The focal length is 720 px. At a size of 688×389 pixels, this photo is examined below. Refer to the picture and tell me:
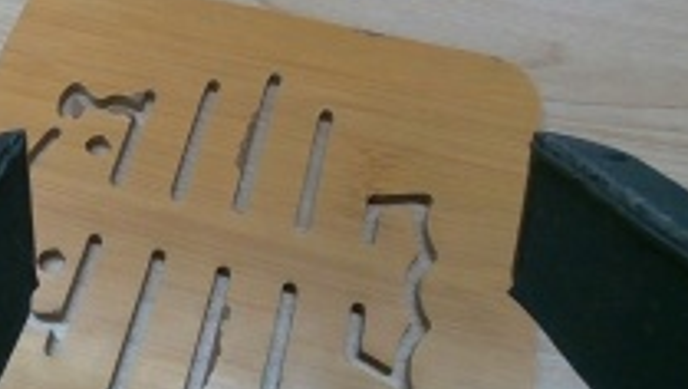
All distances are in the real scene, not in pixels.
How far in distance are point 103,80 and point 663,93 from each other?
0.149 meters

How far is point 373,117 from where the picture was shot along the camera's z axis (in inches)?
7.29

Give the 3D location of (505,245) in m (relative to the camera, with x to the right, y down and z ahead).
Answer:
(0.036, 0.011, 0.175)

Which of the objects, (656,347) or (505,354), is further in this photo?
(505,354)

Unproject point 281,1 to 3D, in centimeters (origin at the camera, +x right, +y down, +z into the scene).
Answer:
(-1.8, -5.5, 20.2)

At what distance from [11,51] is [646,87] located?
17.1 centimetres

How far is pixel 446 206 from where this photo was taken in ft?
0.581

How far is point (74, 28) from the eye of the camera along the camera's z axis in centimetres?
18.3

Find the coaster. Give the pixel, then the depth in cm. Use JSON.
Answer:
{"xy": [258, 229], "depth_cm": 16.5}

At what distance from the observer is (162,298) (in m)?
0.154

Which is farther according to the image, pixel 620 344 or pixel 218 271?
pixel 218 271

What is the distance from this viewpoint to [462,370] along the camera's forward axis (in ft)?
0.524

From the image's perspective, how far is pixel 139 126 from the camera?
0.175 meters

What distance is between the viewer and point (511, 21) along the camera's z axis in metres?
0.212

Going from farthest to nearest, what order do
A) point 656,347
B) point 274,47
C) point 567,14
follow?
point 567,14 > point 274,47 > point 656,347

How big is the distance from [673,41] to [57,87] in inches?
6.73

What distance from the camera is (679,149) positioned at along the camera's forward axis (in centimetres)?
19.9

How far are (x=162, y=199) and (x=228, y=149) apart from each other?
0.068 feet
